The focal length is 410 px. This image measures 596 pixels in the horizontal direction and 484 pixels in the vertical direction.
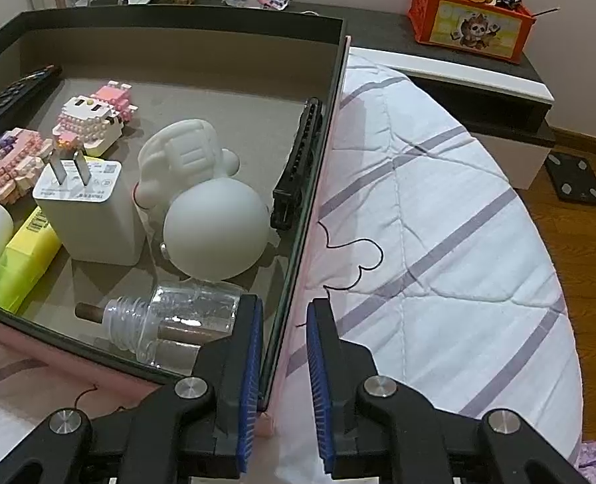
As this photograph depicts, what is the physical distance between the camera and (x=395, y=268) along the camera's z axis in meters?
0.195

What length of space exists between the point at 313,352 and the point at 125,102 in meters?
0.206

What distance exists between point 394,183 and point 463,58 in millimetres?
942

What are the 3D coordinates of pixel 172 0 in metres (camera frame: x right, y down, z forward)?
(-0.382, -0.734, 1.053)

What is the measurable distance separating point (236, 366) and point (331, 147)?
0.576 feet

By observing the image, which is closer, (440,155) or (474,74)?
(440,155)

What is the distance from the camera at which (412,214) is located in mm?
215

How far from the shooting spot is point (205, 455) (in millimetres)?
67

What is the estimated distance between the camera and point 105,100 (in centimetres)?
22.4

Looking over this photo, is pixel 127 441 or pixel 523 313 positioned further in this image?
pixel 523 313

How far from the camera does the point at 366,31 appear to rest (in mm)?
997

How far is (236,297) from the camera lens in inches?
6.27

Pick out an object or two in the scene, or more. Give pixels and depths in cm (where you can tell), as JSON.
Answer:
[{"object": "white lamp toy", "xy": [217, 226], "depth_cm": 15.7}, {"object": "yellow highlighter", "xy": [24, 262], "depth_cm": 16.4}, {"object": "pink box", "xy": [284, 285]}, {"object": "clear bottle", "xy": [177, 319]}]

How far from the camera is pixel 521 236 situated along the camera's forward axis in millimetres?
212

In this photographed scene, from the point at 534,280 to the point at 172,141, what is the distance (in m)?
0.193

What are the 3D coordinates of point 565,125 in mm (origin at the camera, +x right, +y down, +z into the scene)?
(1091, -443, 1353)

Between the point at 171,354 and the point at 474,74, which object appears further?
the point at 474,74

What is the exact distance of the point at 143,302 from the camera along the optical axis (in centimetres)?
15.3
